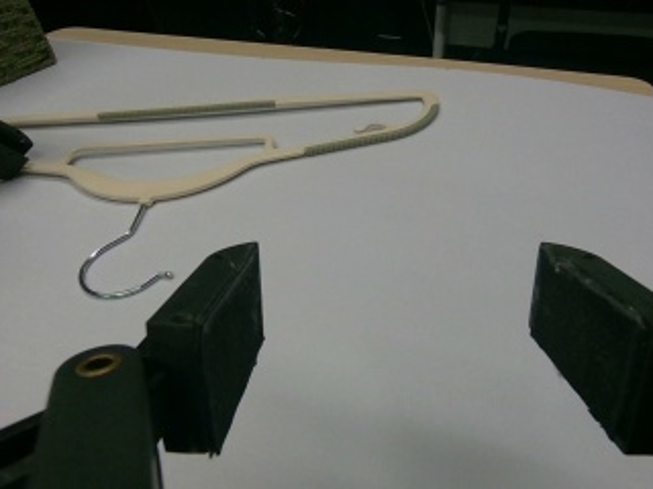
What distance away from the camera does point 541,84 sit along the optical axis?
15.07 inches

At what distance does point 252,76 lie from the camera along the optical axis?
434 millimetres

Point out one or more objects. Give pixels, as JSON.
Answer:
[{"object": "hanger", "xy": [180, 184]}]

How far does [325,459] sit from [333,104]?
0.959ft

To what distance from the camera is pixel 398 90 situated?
38.1 centimetres

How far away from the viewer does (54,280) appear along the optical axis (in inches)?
9.60

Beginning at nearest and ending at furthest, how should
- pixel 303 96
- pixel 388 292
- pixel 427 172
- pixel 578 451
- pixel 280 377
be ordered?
1. pixel 578 451
2. pixel 280 377
3. pixel 388 292
4. pixel 427 172
5. pixel 303 96

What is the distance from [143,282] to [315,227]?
9.6cm

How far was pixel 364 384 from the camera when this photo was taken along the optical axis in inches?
7.15

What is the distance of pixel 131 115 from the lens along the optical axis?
38.0 cm

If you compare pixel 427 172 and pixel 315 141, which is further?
pixel 315 141

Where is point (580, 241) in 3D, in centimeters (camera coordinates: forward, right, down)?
(23.3, 13.9, -0.2)

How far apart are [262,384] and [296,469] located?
3.9 cm

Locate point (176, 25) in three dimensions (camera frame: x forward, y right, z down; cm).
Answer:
(128.6, -42.4, -62.3)

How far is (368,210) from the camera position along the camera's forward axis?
0.267 m

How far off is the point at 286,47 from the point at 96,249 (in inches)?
13.52

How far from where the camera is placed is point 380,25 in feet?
4.691

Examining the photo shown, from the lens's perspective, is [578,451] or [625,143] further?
[625,143]
